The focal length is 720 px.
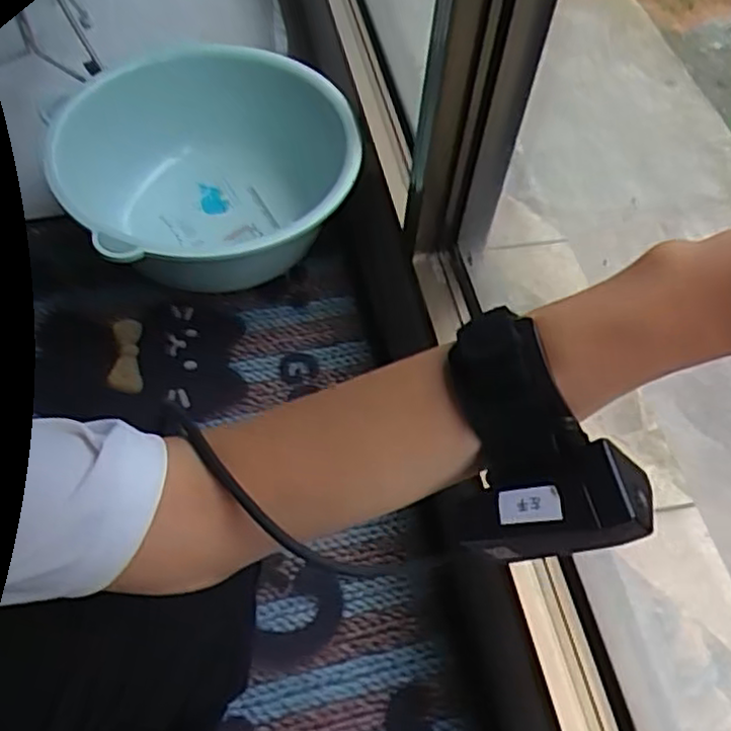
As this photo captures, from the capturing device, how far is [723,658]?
0.53 metres

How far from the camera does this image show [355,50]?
923mm

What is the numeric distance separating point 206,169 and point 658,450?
64.9cm

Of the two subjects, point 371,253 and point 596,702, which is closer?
point 596,702

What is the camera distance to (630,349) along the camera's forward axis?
25.3 cm

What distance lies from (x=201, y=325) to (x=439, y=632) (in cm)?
42.8

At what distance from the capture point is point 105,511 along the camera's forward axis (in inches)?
10.93

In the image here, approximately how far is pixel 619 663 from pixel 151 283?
632 millimetres

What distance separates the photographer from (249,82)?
2.957 ft

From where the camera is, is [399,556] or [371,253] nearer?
[399,556]

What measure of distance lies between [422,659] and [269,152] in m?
0.63

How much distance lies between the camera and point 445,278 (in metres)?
0.71

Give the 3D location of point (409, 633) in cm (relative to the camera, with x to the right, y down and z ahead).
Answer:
(4.1, 25.0, 67.5)

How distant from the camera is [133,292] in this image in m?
0.85

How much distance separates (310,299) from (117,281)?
0.747 feet

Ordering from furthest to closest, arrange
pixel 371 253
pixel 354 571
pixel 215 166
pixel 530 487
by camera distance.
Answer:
pixel 215 166, pixel 371 253, pixel 354 571, pixel 530 487

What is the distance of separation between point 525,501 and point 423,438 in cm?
4.9

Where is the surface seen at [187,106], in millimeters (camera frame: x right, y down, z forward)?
(-226, -329, 920)

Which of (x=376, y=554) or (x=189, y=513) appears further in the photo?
(x=376, y=554)

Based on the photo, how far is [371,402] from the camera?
0.987 ft

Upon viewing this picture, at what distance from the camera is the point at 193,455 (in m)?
0.31

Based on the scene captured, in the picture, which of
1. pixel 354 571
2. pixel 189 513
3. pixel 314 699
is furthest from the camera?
pixel 354 571

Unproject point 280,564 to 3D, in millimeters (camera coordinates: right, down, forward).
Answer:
(-82, 194, 702)
